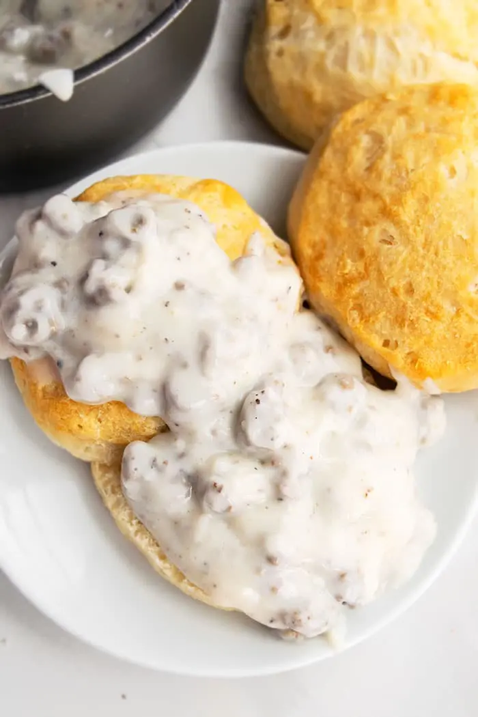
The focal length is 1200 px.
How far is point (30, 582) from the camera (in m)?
0.323
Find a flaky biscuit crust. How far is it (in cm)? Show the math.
Location: (114, 415)
Opposite edges: (60, 445), (217, 181)
Size in pixels = √((217 - 60)² + (445 - 181)²) = 307 px
Physical size ≈ 8.2 cm
Distance = focal length · physical size / size in pixels = 1200 · 8.2 / 307 = 32.1 cm
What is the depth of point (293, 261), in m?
0.333
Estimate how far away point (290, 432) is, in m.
0.308
